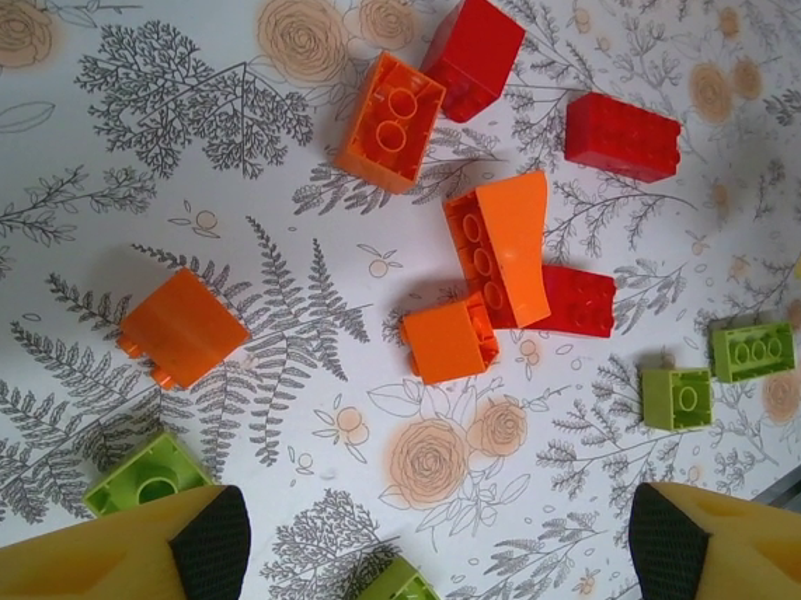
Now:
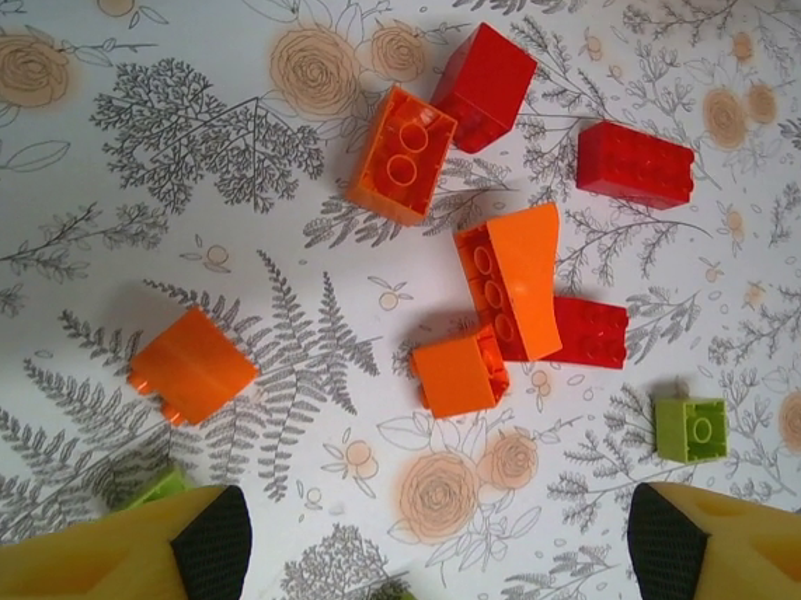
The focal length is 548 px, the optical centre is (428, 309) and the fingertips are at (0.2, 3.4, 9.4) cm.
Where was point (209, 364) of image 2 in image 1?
[199, 329]
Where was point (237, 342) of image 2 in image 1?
[227, 308]
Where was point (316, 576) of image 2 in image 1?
[308, 540]
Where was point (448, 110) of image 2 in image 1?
[437, 77]
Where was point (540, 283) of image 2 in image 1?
[529, 250]
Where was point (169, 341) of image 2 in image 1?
[158, 305]
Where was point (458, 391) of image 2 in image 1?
[447, 359]
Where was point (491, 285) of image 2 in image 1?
[480, 252]
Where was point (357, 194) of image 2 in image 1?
[346, 161]
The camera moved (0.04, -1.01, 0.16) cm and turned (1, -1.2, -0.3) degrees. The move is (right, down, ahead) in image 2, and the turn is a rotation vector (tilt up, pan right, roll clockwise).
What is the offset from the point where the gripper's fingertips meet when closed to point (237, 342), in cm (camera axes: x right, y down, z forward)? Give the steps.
Same point in image 1: (227, 308)
Lens distortion: small
Corrected for the turn = (227, 308) rotated by (-1, 1.2, 0.3) degrees = (240, 317)
Parallax in y = 317 − 342 = -25 px
Pixels from centre = 317 − 309 = 8 px
Depth = (focal length × move down − pixels from centre × move ahead) / parallax = (548 × (-1.01) − 8 × 0.16) / (-25) = (-553.48 − 1.28) / (-25) = -554.76 / (-25) = 22.2 cm
Right of the camera = (x − centre x) × depth / focal length = (237 − 428) × 22.2 / 548 = -7.7 cm
Down from the camera = (y − centre y) × depth / focal length = (342 − 309) × 22.2 / 548 = 1.3 cm
Offset = (right, down, depth) − fingertips = (-7.7, 1.3, 22.2) − (0.2, 3.4, 9.4) = (-7.9, -2.1, 12.8) cm
If I closed now, would that point be between the fingertips? no
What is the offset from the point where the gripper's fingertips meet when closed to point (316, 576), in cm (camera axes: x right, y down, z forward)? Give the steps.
Same point in image 1: (308, 540)
Lens distortion: small
Corrected for the turn = (308, 540) rotated by (-1, 1.2, 0.3) degrees = (318, 550)
Parallax in y = 550 − 576 = -26 px
Pixels from centre = 550 − 309 = 241 px
Depth = (focal length × move down − pixels from centre × move ahead) / parallax = (548 × (-1.01) − 241 × 0.16) / (-26) = (-553.48 − 38.56) / (-26) = -592.04 / (-26) = 22.8 cm
Right of the camera = (x − centre x) × depth / focal length = (316 − 428) × 22.8 / 548 = -4.7 cm
Down from the camera = (y − centre y) × depth / focal length = (576 − 309) × 22.8 / 548 = 11.1 cm
Offset = (right, down, depth) − fingertips = (-4.7, 11.1, 22.8) − (0.2, 3.4, 9.4) = (-4.9, 7.7, 13.4) cm
If I closed now, would that point be between the fingertips? no
